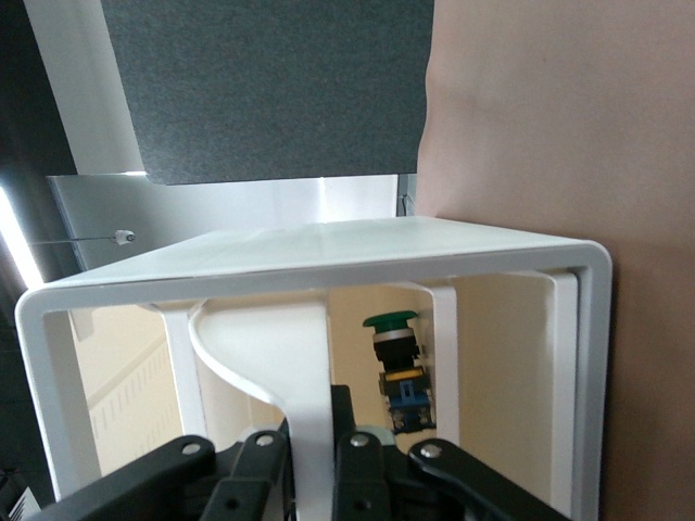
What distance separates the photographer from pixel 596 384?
0.734 ft

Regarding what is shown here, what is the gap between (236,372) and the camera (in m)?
0.152

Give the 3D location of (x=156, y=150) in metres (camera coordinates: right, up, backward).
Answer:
(-1.155, 0.685, -2.491)

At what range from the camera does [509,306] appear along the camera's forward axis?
0.278 m

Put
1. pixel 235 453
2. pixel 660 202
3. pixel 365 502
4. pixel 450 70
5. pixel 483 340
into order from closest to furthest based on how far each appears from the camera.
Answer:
pixel 365 502
pixel 235 453
pixel 660 202
pixel 483 340
pixel 450 70

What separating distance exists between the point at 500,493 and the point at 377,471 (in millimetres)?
28

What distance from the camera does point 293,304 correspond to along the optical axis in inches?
7.82

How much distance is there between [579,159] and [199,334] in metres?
0.227

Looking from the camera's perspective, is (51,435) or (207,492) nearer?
(207,492)

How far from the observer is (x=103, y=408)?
9.44 inches

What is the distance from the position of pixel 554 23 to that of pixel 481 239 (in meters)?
0.146

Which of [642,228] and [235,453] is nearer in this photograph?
[235,453]

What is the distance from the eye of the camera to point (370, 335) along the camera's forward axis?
294 mm

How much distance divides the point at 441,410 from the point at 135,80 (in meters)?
2.643

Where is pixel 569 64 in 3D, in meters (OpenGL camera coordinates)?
(0.130, 0.119, -0.248)

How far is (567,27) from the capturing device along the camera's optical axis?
247mm

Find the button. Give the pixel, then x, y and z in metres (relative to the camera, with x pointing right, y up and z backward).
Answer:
(396, 363), at (0.030, -0.064, -0.276)

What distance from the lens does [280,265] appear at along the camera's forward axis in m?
0.201
